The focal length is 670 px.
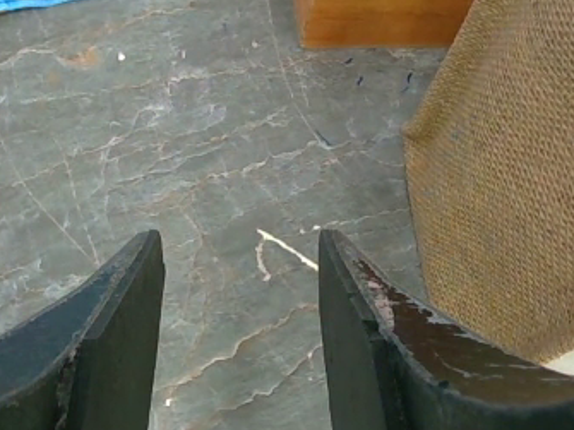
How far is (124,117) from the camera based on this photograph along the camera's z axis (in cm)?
33.1

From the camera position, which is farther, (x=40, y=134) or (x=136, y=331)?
(x=40, y=134)

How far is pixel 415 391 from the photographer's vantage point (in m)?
0.072

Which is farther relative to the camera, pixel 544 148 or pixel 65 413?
pixel 544 148

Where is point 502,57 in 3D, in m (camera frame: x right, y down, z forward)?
(0.076, -0.056, 0.236)

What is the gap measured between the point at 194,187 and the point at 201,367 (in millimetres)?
85

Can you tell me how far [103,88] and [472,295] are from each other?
0.204 meters

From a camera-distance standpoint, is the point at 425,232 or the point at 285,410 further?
the point at 425,232

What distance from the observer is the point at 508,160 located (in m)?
0.241

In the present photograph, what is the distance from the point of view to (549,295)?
0.763 feet

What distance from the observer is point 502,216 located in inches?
9.76

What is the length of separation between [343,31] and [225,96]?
7.2cm

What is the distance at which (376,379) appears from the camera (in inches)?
3.27

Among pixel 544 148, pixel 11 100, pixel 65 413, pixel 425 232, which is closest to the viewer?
pixel 65 413

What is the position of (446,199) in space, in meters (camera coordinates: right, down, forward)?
(0.066, -0.007, 0.285)

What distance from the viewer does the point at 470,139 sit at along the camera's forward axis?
261 mm

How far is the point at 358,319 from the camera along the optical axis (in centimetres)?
9.6

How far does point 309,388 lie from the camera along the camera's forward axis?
28.9 cm

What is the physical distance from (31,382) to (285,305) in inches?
9.25

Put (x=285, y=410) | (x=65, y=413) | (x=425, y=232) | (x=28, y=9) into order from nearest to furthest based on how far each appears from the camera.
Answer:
1. (x=65, y=413)
2. (x=285, y=410)
3. (x=425, y=232)
4. (x=28, y=9)

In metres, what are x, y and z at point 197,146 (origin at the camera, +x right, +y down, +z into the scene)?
(-0.044, -0.034, 0.329)

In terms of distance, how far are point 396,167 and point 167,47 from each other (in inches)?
5.38

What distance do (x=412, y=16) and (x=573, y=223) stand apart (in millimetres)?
167
